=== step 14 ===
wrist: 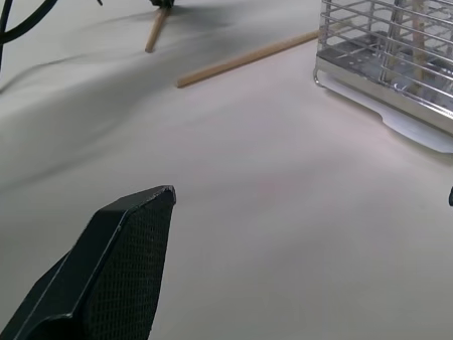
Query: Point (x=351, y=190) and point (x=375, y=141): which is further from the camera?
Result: point (x=375, y=141)
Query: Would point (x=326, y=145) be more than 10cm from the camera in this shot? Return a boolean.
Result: true
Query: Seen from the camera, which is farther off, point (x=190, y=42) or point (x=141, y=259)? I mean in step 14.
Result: point (x=190, y=42)
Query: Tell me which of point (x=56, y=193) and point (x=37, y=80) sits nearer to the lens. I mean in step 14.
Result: point (x=56, y=193)
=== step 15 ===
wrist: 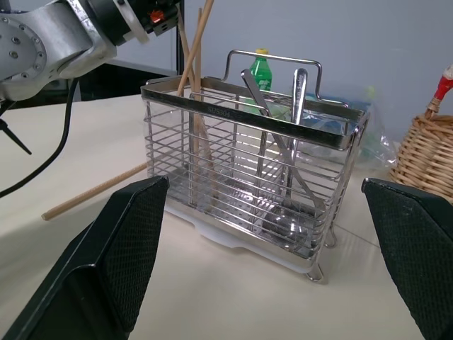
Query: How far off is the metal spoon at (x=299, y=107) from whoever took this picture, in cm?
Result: 26.3cm
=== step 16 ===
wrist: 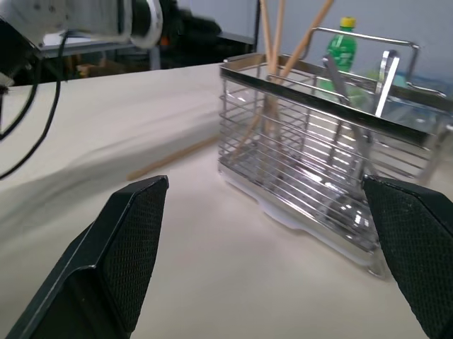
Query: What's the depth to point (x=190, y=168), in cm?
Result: 38.2cm
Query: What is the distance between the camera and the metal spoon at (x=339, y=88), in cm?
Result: 22.1cm
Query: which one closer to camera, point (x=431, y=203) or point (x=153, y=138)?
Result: point (x=431, y=203)
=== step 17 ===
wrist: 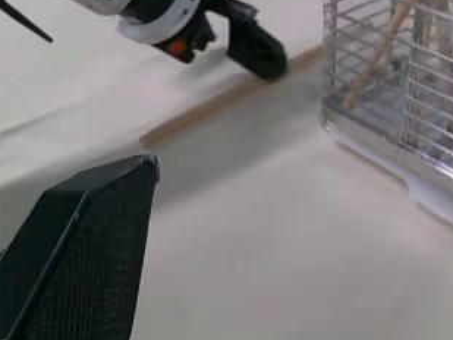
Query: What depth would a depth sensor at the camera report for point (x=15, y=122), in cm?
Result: 40.5cm
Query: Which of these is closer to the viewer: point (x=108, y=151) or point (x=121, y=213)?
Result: point (x=121, y=213)
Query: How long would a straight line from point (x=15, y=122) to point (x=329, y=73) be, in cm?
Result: 21.8cm
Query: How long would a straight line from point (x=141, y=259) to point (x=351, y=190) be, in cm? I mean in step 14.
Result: 17.4cm
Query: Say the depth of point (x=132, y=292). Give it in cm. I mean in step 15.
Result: 6.9cm
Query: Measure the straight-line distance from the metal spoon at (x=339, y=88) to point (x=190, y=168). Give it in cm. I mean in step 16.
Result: 22.1cm
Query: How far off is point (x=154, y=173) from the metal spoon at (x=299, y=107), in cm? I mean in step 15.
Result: 17.0cm
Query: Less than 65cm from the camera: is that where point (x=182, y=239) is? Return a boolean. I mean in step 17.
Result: true
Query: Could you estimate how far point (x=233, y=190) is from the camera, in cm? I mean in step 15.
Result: 26.4cm
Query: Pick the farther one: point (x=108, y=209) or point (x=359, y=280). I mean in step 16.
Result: point (x=359, y=280)
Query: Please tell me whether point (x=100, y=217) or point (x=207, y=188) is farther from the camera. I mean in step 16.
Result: point (x=207, y=188)
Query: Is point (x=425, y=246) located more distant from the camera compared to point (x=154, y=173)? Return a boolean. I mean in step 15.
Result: false
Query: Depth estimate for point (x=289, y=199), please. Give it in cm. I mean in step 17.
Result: 32.6cm
